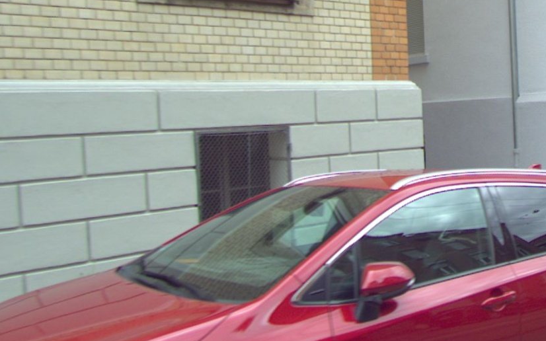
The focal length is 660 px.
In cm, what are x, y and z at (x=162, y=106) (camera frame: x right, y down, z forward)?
(-87, -51, 566)

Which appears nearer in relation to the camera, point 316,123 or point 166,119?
point 166,119

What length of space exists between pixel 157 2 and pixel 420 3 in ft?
22.7

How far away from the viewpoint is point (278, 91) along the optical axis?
614 centimetres

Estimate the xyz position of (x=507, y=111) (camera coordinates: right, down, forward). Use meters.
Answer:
(3.54, -0.86, 9.51)

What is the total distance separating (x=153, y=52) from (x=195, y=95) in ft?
1.55

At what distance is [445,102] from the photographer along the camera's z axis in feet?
35.0

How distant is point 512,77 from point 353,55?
153 inches

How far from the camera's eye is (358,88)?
6588mm

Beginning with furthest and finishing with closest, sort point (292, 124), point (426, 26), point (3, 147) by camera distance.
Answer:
point (426, 26)
point (292, 124)
point (3, 147)

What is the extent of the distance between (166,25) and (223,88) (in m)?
0.68

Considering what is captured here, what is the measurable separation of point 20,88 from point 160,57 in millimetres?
1101

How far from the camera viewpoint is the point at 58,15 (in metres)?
5.33

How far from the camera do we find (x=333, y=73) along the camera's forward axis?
6553mm

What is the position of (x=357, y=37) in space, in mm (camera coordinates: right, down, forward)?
(865, -1316, 6670)

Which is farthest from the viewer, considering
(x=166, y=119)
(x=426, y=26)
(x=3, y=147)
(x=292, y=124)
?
(x=426, y=26)

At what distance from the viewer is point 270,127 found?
242 inches

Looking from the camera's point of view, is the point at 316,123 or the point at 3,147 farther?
the point at 316,123

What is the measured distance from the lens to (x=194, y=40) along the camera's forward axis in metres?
5.85

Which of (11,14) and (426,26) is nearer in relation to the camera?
(11,14)

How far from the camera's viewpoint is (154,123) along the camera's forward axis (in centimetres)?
563

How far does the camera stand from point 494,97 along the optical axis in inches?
382

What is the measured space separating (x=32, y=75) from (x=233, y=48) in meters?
1.62
